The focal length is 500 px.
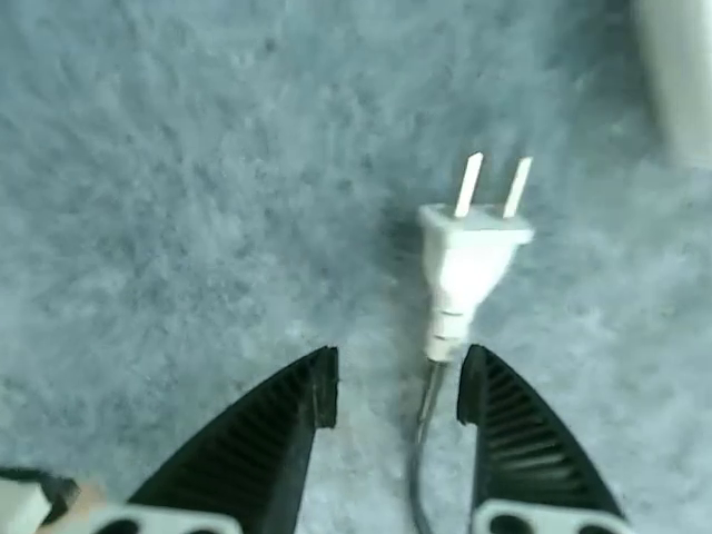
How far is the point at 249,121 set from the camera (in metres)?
0.108

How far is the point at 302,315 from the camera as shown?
0.124 meters

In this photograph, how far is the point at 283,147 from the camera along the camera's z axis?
11.0 centimetres

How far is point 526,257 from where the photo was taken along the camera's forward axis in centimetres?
12.4

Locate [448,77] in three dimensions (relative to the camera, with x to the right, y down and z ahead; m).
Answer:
(0.017, -0.041, 0.108)

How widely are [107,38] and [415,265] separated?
81 mm

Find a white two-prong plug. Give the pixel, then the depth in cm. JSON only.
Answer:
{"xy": [467, 254], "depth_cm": 10.8}

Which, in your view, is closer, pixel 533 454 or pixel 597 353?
pixel 533 454

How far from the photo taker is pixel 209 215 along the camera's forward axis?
11.4cm

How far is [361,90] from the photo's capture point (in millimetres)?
108

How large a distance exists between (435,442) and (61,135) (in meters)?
0.118

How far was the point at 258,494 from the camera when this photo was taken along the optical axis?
8.4 cm

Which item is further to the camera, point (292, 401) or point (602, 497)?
point (292, 401)

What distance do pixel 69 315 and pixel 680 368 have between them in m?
0.158

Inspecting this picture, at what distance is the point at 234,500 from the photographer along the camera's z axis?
0.270ft

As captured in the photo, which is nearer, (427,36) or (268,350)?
(427,36)

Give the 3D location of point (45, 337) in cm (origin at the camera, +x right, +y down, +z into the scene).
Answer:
(-7.8, 1.7, 12.1)

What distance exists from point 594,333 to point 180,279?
0.106 m
